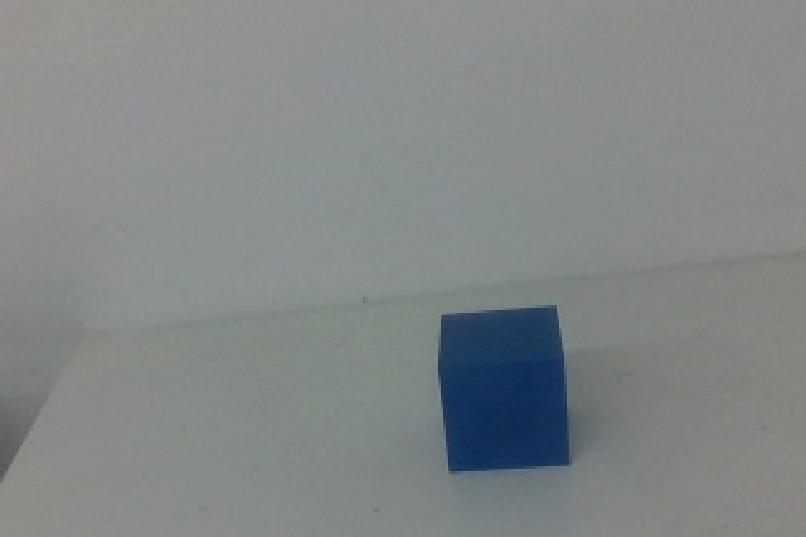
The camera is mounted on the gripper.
how wide is the blue cube located at (507, 389), more than 2.5 cm? Answer in JSON. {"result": true}
Give me the range from the camera to the blue cube located at (507, 389). I need it in centimeters. Answer in JSON. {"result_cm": 45.5}
